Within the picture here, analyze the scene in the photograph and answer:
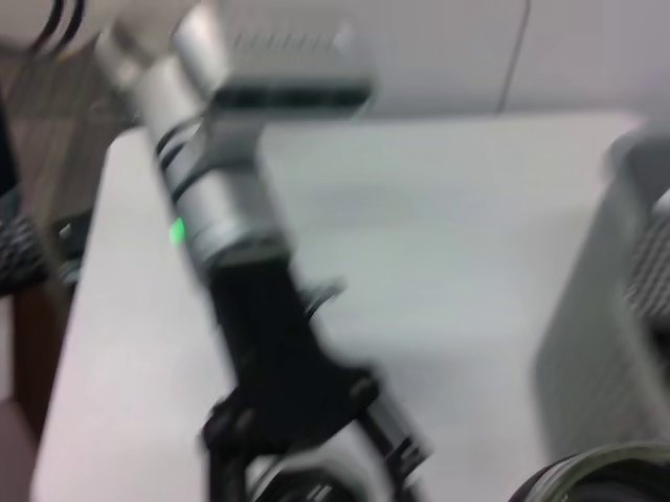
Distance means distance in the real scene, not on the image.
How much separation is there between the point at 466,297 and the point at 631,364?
22.9 centimetres

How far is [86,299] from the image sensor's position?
52.6 centimetres

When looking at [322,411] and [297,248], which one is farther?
[297,248]

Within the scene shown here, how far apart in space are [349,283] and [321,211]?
9.2cm

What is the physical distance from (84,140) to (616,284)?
1722mm

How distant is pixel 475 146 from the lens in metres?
0.680

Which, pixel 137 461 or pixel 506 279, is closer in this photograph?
pixel 137 461

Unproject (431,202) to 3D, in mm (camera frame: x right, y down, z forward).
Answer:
(89, -51, 619)

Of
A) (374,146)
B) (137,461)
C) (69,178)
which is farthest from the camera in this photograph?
(69,178)

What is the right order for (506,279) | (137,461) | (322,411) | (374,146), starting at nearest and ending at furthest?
(322,411) < (137,461) < (506,279) < (374,146)

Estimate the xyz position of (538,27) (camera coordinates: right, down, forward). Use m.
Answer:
(0.204, -0.236, 0.663)

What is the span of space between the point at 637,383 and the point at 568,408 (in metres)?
0.091

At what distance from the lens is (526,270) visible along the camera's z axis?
0.565 m

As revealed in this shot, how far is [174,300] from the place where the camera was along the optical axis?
0.529 meters

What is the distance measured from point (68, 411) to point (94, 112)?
1611mm

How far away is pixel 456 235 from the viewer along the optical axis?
23.22 inches

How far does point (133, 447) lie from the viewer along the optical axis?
442 mm

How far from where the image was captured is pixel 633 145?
0.371 meters

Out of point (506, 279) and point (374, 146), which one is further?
point (374, 146)

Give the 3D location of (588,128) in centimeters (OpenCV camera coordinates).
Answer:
(27.4, -14.1, 70.9)

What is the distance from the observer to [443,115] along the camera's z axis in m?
0.736

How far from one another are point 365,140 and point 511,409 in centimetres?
33.0

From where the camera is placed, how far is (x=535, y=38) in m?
0.672
